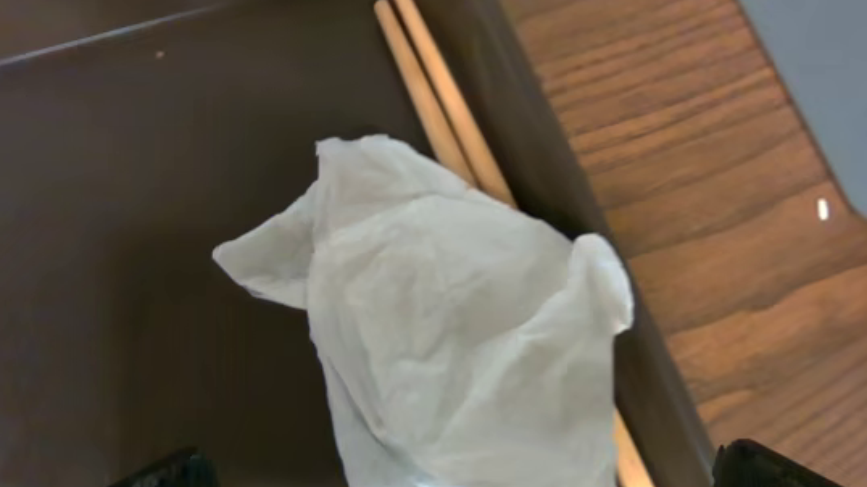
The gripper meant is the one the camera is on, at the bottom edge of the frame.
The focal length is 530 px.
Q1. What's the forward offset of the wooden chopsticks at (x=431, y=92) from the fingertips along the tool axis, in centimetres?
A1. Approx. 7.6 cm.

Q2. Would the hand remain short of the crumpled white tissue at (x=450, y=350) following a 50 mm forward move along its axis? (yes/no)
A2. No.

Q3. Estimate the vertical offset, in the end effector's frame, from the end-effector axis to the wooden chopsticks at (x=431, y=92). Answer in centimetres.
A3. 5.7 cm up.

